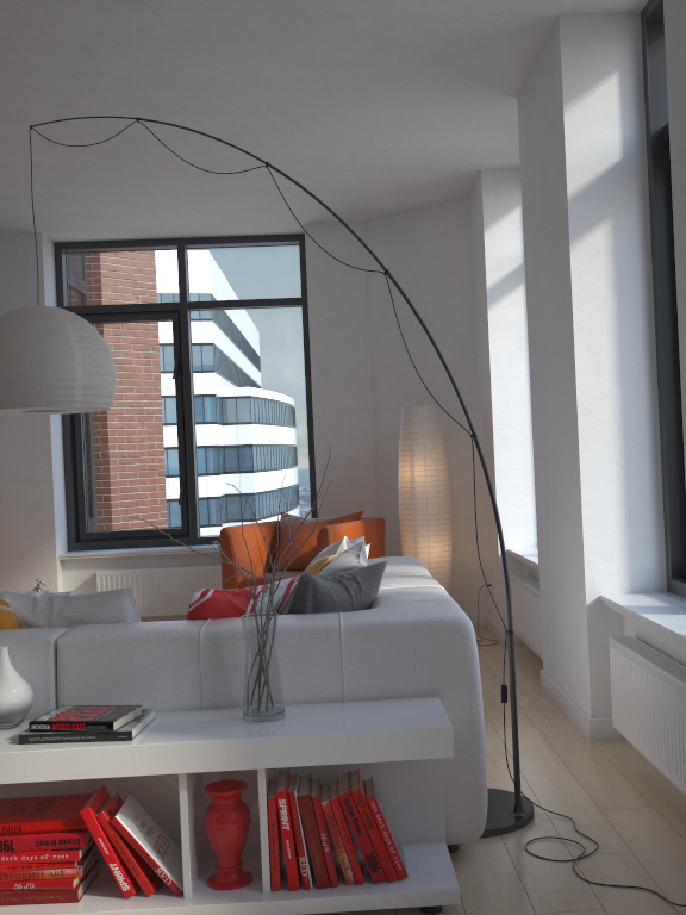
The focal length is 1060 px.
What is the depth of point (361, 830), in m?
2.82
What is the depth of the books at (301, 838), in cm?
286.1
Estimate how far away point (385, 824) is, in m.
2.84
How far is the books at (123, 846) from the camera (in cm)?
285.5
